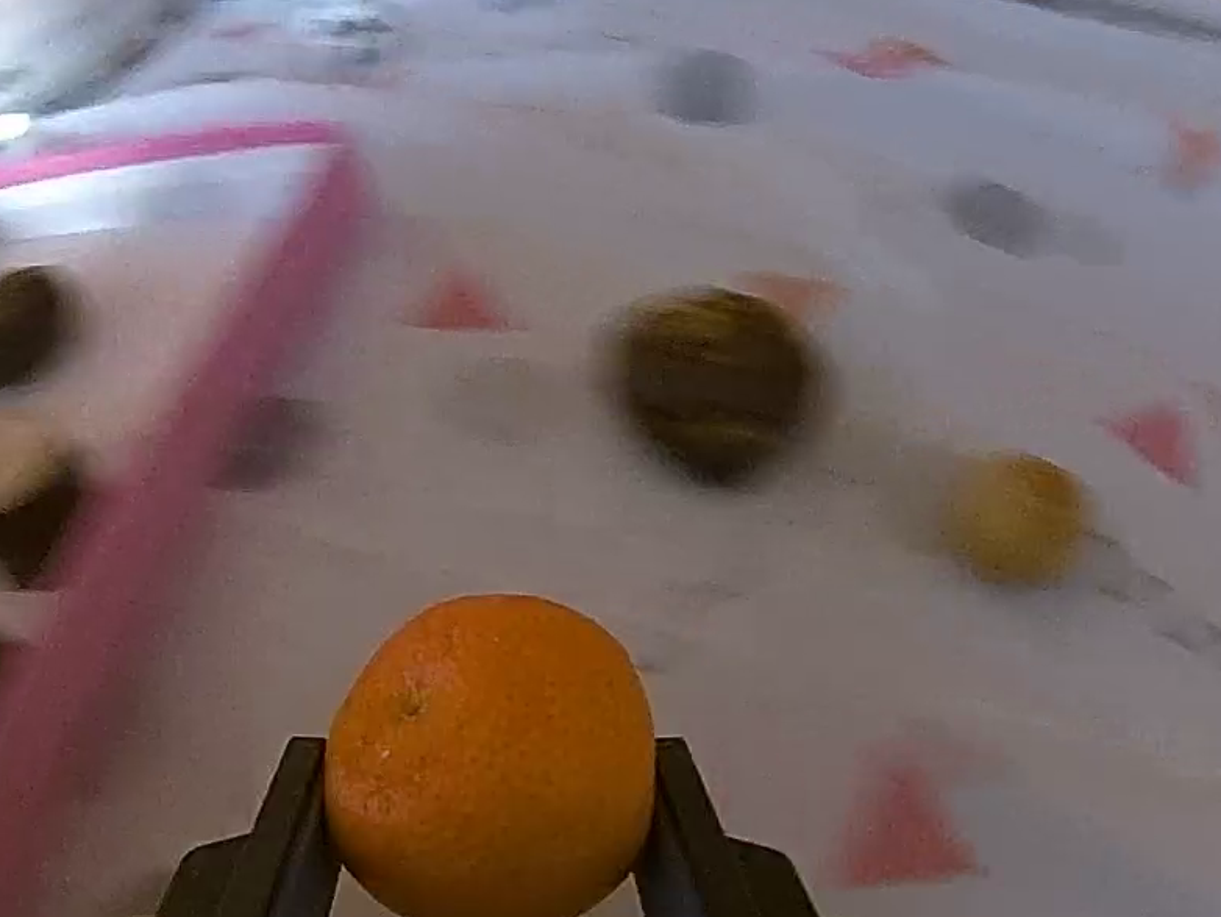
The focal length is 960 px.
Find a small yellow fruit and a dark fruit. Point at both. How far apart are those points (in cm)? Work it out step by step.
Small yellow fruit: at (1010, 517), depth: about 16.3 cm
Dark fruit: at (715, 378), depth: about 19.2 cm
Gap in the image plane: about 6.0 cm
Depth gap = 19.2 - 16.3 = 2.9 cm
Distance = sqrt(gap in the image plane^2 + depth gap^2) = sqrt(6.0^2 + 2.9^2) = 6.7 cm
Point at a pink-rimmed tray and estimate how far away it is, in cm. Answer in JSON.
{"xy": [131, 649], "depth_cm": 19.3}
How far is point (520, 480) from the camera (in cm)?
20.9
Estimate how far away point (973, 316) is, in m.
0.221
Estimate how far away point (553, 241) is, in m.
0.258
